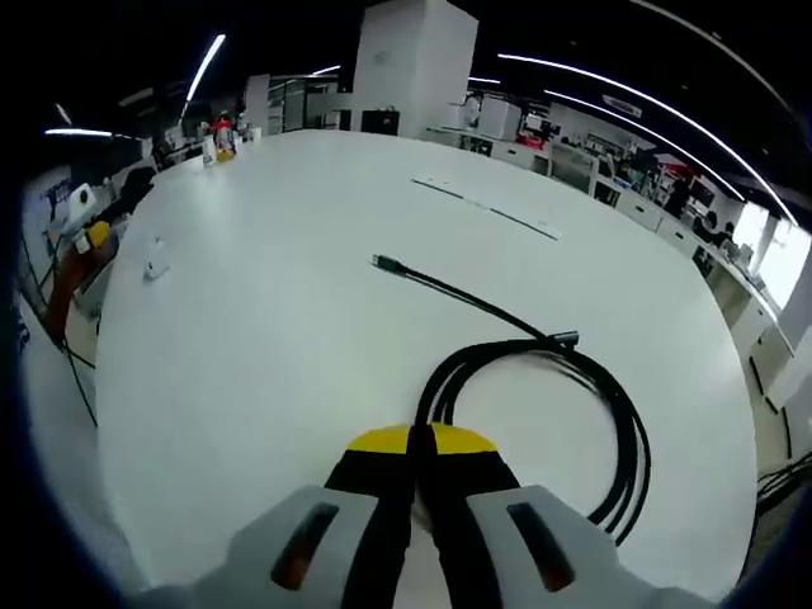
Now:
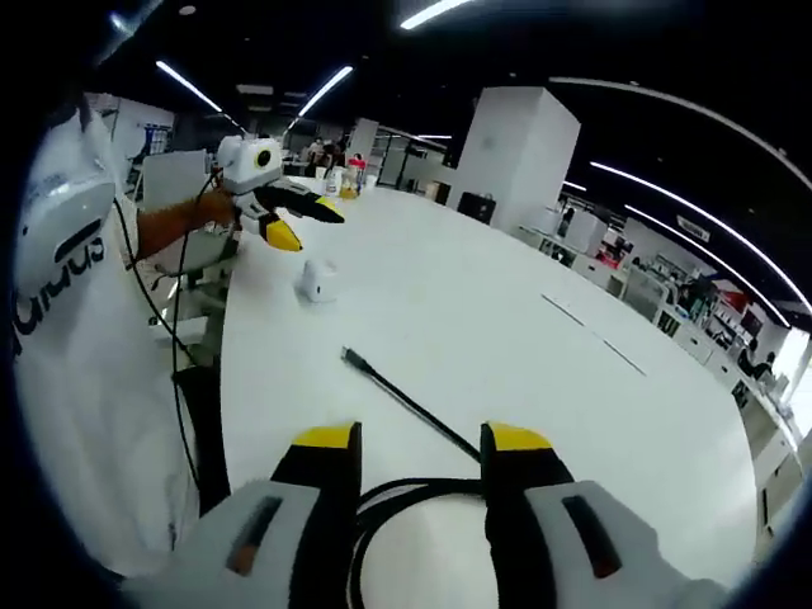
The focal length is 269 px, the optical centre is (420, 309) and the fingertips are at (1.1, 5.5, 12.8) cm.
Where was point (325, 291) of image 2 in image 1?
[158, 263]
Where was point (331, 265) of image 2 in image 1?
[159, 239]
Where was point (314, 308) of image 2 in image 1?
[156, 283]
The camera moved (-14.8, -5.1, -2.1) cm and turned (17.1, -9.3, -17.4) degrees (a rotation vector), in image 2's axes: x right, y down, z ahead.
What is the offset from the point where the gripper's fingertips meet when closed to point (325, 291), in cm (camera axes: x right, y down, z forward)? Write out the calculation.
In image 1: (158, 263)
Lens distortion: too large to triangulate
Depth ≈ 28.8 cm
Right of the camera ≈ -10.7 cm
Down from the camera ≈ -2.1 cm
Offset = (right, down, depth) - fingertips = (-10.7, -2.1, 28.8) - (1.1, 5.5, 12.8) = (-11.8, -7.6, 16.0) cm
Between the fingers? no
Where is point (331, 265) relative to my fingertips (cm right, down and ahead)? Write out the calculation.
In image 1: (159, 239)
Lens distortion: too large to triangulate
Depth ≈ 30.3 cm
Right of the camera ≈ -10.5 cm
Down from the camera ≈ -5.2 cm
Offset = (right, down, depth) - fingertips = (-10.5, -5.2, 30.3) - (1.1, 5.5, 12.8) = (-11.6, -10.7, 17.5) cm
Between the fingers? no
